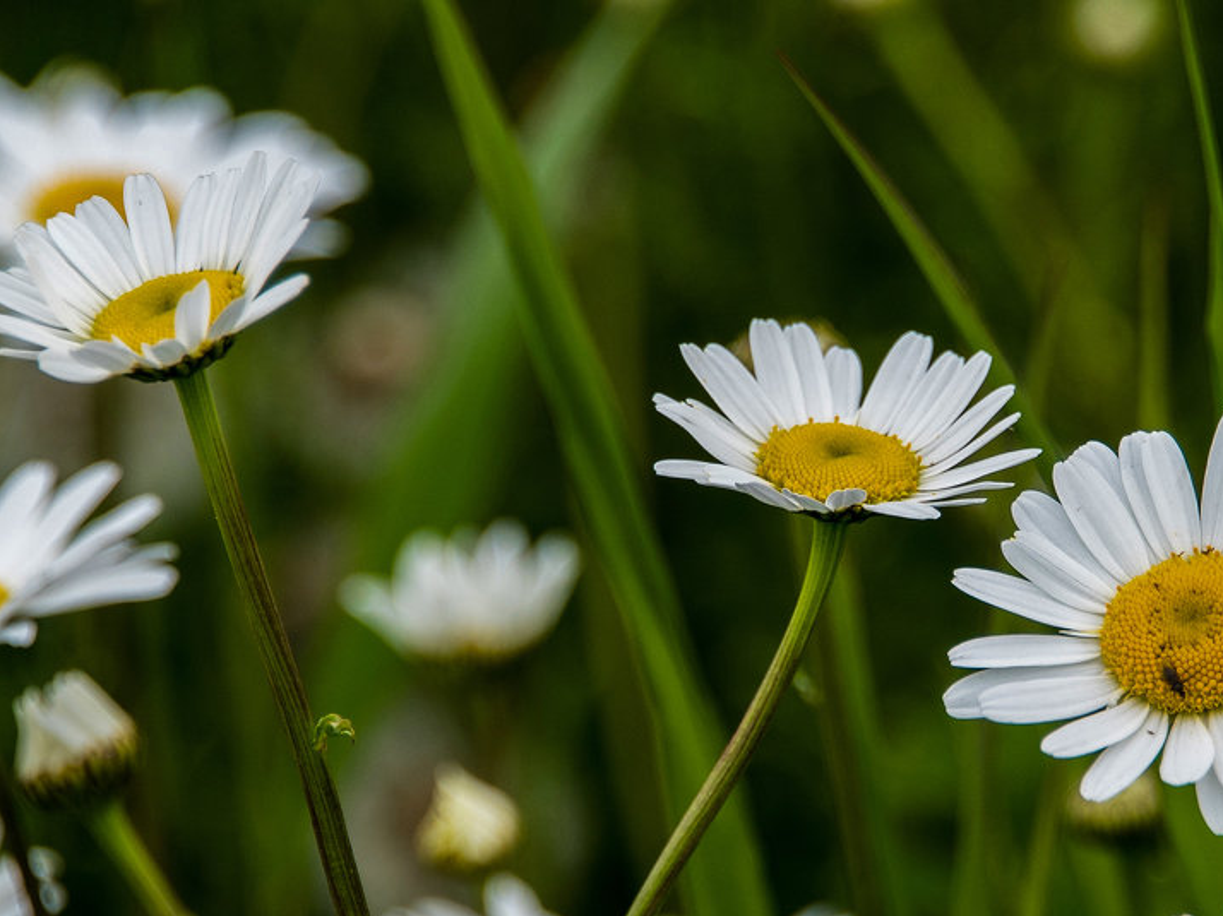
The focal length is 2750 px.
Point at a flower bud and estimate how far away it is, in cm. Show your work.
Location: (71, 743)
Edge pixels: (60, 673), (81, 803)
Size in the image = sqrt((81 - 60)**2 + (803 - 673)**2) = 132 px
Real size ~ 1.2 cm
Distance = focal length * real size / size in the image = 2750 * 1.2 / 132 = 25.0 cm
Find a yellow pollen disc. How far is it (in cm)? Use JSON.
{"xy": [1194, 632], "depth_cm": 21.9}
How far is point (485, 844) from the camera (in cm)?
29.8
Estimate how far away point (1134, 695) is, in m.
0.22
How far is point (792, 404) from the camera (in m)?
0.23
